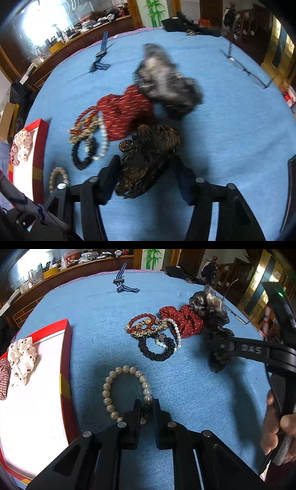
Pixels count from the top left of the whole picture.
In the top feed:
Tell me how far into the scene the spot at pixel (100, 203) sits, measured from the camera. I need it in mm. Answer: 62
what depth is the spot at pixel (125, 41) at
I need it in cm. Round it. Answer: 34
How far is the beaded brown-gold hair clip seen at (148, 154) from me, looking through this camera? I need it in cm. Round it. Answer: 11
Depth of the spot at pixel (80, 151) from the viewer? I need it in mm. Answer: 160
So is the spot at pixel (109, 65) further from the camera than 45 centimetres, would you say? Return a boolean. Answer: False
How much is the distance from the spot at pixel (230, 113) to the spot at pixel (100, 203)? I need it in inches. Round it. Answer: 8
